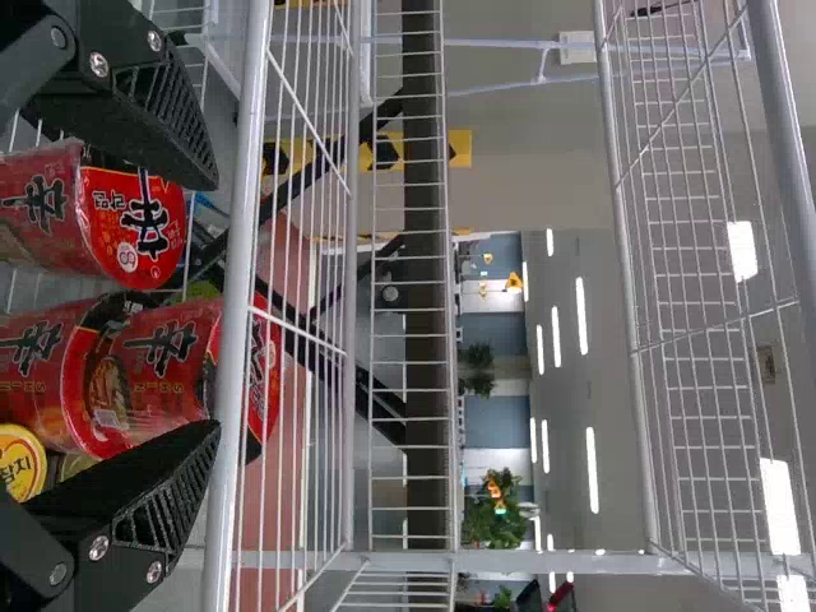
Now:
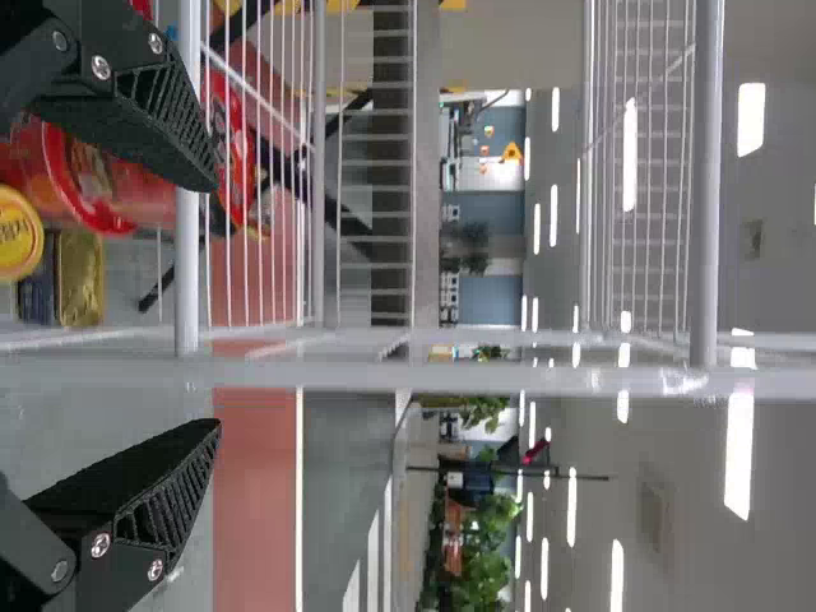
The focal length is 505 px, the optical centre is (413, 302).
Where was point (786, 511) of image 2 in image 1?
out of view
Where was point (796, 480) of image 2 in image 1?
out of view
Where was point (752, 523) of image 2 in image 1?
out of view
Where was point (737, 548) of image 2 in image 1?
out of view
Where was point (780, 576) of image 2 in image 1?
out of view
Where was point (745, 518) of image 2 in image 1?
out of view
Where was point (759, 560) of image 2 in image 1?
out of view
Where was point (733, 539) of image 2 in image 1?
out of view
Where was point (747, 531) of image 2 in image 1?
out of view
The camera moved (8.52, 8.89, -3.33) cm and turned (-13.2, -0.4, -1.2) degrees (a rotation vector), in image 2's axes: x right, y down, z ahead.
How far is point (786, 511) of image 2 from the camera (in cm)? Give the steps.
Match in image 1: out of view, so can't triangulate
Estimated depth ≈ 226.2 cm
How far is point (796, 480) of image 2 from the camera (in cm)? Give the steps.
Match in image 1: out of view, so can't triangulate
Estimated depth ≈ 219.5 cm
